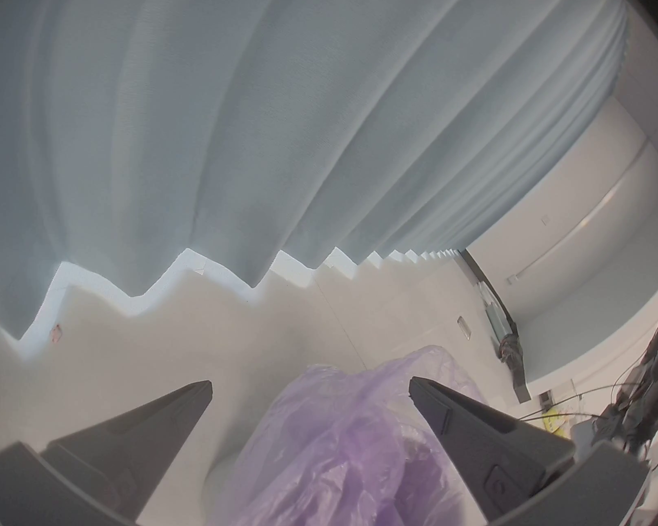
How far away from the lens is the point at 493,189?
90.6cm

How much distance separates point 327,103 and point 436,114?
0.199m

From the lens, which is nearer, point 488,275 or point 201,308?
point 201,308

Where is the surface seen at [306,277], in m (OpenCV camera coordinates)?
(-0.056, 0.036, 0.529)

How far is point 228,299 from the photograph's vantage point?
365 millimetres

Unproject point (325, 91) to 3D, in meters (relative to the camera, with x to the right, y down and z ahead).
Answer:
(0.000, -0.179, 0.186)

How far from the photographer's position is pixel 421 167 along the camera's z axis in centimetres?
46.3

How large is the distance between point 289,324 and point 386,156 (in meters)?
0.360

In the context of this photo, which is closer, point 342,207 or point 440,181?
point 342,207

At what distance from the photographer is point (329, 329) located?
1.524 ft

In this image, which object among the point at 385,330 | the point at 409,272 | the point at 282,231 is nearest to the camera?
the point at 282,231

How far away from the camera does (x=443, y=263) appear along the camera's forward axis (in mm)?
1443

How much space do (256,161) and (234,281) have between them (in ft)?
0.806

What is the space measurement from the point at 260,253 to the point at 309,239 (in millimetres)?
145

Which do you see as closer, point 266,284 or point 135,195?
point 135,195

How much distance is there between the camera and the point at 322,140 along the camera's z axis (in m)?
0.219

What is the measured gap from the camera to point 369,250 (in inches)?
24.79

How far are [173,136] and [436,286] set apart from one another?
3.827ft

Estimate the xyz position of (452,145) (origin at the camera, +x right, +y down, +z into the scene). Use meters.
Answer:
(0.284, -0.269, 0.417)

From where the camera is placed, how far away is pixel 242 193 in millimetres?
273

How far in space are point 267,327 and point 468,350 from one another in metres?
0.962

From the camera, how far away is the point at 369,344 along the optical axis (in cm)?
50.8

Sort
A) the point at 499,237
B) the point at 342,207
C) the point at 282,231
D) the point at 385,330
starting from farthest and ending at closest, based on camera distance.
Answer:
the point at 499,237 > the point at 385,330 > the point at 342,207 > the point at 282,231
